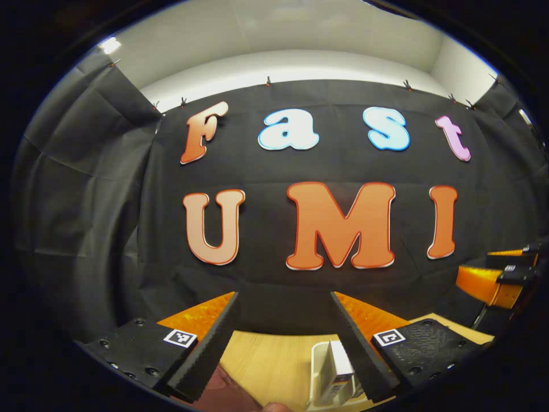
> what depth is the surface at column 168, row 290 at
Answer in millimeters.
approx. 689 mm
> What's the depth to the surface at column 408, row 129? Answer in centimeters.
approx. 55.5 cm
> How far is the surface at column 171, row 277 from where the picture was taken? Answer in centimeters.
approx. 72.1 cm
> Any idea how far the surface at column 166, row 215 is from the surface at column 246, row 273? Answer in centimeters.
approx. 49.1 cm
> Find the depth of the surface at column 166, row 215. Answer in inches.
approx. 30.1 in
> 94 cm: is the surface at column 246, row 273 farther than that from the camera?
nope
